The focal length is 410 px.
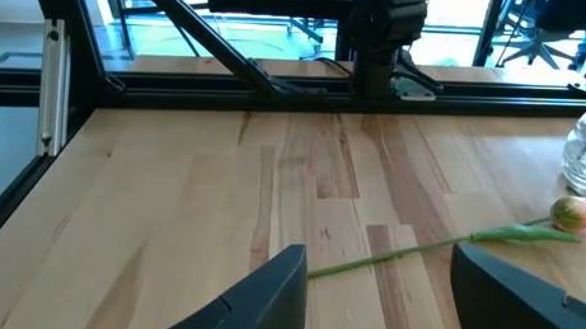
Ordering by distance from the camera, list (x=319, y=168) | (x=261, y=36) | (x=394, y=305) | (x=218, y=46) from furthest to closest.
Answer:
(x=261, y=36), (x=218, y=46), (x=319, y=168), (x=394, y=305)

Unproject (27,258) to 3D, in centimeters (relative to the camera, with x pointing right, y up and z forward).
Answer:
(-21.0, -7.6, 35.2)

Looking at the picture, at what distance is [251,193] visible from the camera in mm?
420

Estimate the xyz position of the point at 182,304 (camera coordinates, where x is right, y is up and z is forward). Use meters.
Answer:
(-0.081, -0.104, 0.312)

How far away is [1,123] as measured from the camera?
529 millimetres

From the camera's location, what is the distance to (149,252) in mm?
356

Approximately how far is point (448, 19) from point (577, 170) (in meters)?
3.09

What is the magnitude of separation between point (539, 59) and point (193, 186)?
3322 millimetres

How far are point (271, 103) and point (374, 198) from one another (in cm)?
21.7

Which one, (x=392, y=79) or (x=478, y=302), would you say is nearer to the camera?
(x=478, y=302)

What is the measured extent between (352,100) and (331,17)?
0.41 metres

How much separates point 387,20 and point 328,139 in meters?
0.15

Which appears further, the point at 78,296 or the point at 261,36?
the point at 261,36

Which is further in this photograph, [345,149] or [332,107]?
[332,107]

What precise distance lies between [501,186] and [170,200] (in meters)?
0.34

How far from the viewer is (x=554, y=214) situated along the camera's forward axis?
377 mm

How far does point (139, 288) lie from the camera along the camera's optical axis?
0.32 metres

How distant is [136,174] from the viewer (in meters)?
0.45

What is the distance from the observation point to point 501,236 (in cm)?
36.0

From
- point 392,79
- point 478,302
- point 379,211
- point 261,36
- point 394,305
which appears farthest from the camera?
point 261,36

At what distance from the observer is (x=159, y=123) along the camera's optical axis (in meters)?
0.53

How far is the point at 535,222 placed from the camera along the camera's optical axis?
0.38 meters

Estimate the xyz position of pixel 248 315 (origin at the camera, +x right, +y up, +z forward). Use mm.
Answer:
(-7, -25, 67)
